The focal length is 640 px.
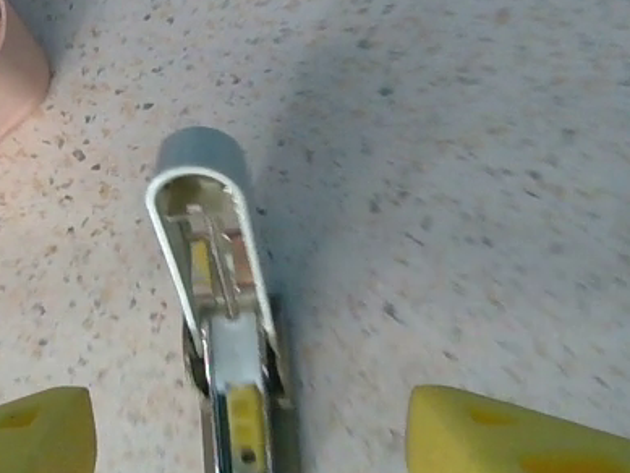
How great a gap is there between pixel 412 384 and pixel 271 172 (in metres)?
0.076

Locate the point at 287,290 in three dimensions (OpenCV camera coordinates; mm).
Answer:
(-9, 16, 195)

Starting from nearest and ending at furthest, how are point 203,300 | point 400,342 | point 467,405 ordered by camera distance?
point 467,405 < point 203,300 < point 400,342

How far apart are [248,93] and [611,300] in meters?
0.124

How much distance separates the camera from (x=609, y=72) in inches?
7.84

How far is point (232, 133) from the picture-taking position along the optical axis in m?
0.202

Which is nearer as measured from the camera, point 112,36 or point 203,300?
point 203,300

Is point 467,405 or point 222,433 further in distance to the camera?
point 222,433

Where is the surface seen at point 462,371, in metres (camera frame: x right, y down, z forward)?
(0.041, 0.038, 0.191)

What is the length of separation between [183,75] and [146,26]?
0.076ft

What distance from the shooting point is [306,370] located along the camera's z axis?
19.2 cm

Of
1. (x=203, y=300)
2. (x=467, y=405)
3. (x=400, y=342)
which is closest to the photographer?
(x=467, y=405)

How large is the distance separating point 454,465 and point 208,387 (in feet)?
0.371

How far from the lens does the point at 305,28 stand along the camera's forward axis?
205mm

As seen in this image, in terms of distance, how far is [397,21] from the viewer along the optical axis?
204mm

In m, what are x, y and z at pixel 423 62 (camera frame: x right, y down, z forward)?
(0.034, -0.055, 0.202)

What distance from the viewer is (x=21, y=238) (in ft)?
0.659

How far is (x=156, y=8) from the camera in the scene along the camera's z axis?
8.21 inches

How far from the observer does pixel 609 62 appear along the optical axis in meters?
0.200

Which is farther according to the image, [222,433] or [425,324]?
[425,324]

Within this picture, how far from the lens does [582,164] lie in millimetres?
196

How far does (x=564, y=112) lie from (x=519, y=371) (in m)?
0.078

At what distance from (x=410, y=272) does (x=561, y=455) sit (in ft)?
0.394
